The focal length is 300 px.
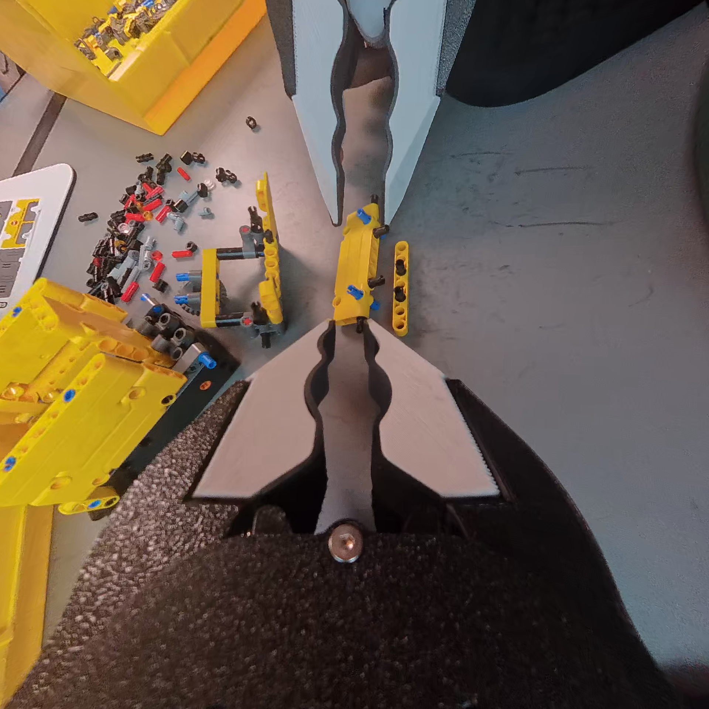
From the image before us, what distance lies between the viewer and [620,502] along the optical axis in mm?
120

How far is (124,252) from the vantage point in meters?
0.238

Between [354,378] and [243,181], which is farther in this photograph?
[243,181]

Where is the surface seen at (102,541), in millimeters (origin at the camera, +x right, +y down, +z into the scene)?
(-47, 35, 55)

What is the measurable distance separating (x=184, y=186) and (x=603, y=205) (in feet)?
0.975

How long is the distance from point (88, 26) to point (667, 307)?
66.4 cm

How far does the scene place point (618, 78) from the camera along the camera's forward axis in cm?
17.6

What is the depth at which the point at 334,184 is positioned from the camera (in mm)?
167

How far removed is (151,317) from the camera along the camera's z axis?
0.170m

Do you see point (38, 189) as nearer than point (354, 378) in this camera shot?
No

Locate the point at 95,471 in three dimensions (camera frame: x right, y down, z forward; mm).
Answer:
(-119, 54, 137)

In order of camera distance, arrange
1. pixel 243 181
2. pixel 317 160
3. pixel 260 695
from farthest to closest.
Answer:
1. pixel 243 181
2. pixel 317 160
3. pixel 260 695

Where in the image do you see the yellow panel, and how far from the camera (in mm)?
(356,268), 168 mm

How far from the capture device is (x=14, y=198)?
0.295 metres

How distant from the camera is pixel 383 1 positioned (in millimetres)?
147

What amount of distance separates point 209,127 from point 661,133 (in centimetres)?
32.5

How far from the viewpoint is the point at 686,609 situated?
106 mm

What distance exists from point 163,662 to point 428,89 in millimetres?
207
